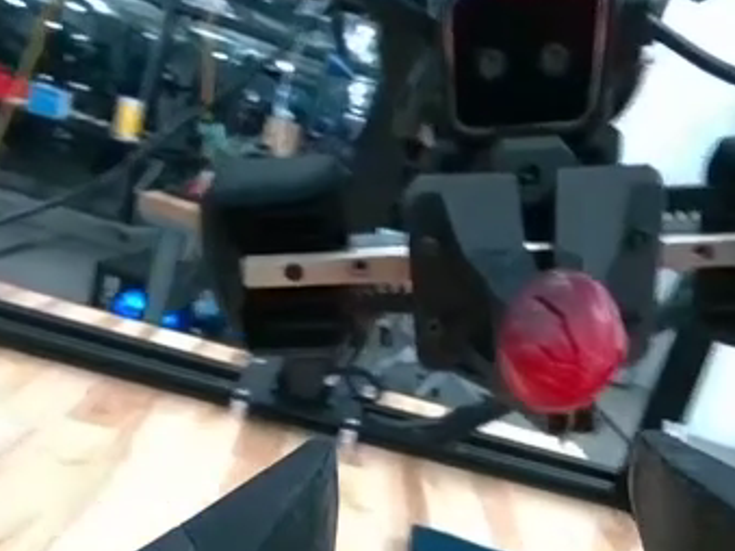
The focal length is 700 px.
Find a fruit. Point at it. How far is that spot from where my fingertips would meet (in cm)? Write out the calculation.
Where the fingertips would meet: at (482, 466), depth: about 11.0 cm
Fruit: at (562, 343), depth: about 12.9 cm
Ahead = object depth - fingertip depth = 12.9 - 11.0 = 1.9 cm
Right of the fingertips: about 1.7 cm
Down from the fingertips: about -1.9 cm
Straight-line distance = sqrt(ahead^2 + right^2 + down^2) = sqrt(1.9^2 + 1.7^2 + (-1.9)^2) = 3.2 cm
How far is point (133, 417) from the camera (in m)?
0.60
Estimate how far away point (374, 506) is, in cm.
58.8
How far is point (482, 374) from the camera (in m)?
0.20
